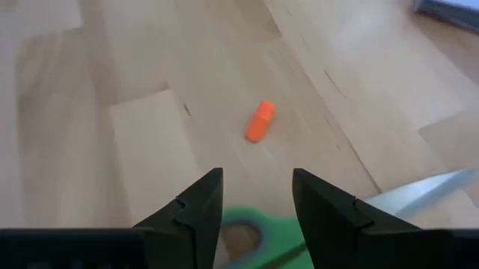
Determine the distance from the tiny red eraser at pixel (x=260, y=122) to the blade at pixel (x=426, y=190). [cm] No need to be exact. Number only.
10

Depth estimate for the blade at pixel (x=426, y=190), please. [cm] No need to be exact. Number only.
13

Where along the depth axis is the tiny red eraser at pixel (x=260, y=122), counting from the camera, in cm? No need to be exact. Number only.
14

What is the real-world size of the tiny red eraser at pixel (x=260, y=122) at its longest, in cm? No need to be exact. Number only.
3

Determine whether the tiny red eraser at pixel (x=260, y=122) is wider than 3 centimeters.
No.

